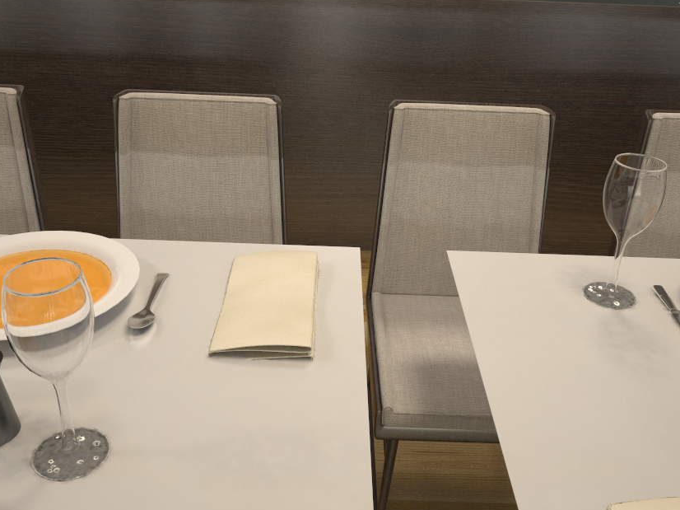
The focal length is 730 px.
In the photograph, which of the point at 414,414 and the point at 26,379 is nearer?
the point at 26,379

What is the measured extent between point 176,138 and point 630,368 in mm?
1041

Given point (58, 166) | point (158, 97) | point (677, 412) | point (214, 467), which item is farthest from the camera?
point (58, 166)

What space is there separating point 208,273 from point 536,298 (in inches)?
20.8

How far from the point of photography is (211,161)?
1608 mm

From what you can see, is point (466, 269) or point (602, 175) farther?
point (602, 175)

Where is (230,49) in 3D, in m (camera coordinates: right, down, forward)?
(-0.38, -0.72, 2.54)

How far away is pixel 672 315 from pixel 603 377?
228 mm

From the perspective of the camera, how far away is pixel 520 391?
95 centimetres

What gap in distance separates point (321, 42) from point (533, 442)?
6.38ft

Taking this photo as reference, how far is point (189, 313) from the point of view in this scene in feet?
3.55

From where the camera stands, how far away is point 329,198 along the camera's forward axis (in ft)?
9.23

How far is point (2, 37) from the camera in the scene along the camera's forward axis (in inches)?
99.4

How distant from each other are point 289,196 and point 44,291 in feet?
6.77

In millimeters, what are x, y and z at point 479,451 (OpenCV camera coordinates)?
(368, 517, 1942)

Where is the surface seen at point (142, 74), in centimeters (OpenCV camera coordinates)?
(-71, -64, 259)

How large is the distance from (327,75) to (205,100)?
1091 millimetres

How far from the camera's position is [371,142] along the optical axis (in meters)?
2.71

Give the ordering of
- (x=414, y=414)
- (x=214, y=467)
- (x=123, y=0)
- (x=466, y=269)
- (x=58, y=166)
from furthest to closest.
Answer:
(x=58, y=166) > (x=123, y=0) > (x=414, y=414) > (x=466, y=269) > (x=214, y=467)

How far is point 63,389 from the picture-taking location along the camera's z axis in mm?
775

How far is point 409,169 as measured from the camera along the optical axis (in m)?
1.63

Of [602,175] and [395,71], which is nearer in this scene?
[395,71]

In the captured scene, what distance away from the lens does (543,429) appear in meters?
0.89
